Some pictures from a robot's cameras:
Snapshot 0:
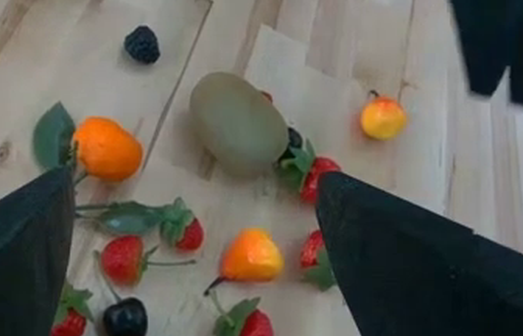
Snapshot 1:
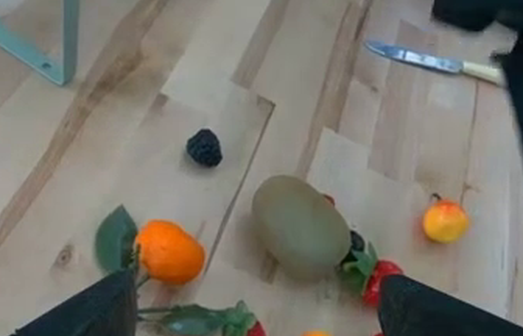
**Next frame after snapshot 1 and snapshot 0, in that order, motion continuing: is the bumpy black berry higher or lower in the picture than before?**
higher

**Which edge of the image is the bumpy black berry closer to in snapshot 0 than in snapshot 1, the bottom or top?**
top

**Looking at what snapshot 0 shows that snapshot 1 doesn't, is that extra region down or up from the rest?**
down

